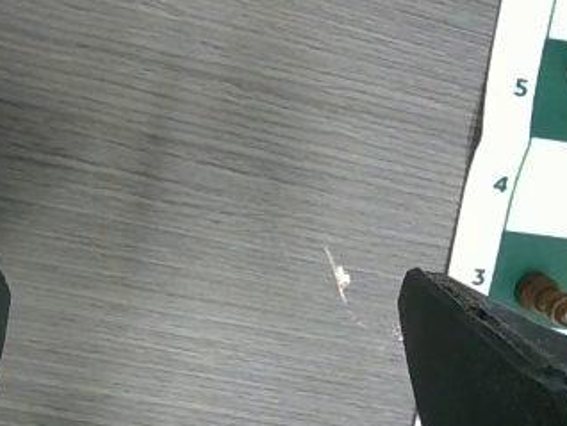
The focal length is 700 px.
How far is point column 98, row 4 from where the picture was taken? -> 9 inches
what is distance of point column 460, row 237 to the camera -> 11 inches
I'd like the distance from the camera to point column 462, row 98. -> 10 inches
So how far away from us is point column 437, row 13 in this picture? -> 10 inches
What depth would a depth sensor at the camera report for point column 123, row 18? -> 9 inches
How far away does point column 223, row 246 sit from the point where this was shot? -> 10 inches
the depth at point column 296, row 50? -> 10 inches
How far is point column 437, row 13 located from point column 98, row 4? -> 5 inches
